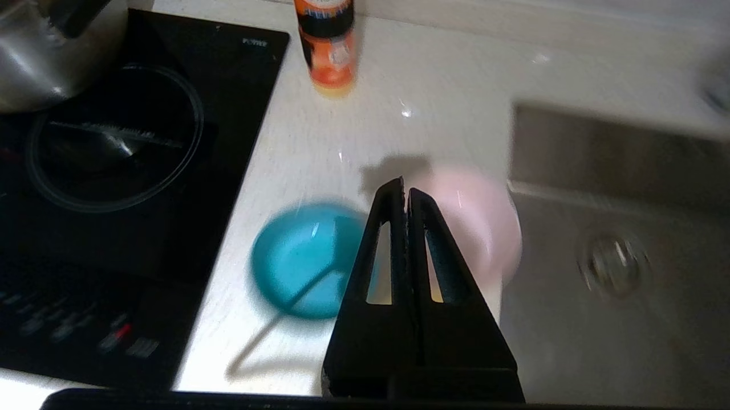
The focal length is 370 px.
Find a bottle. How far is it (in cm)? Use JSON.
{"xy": [331, 26], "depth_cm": 34.4}
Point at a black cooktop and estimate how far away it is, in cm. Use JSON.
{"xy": [125, 161], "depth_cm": 37.9}
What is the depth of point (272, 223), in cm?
33.1
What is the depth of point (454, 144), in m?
0.403
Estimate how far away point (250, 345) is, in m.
0.330
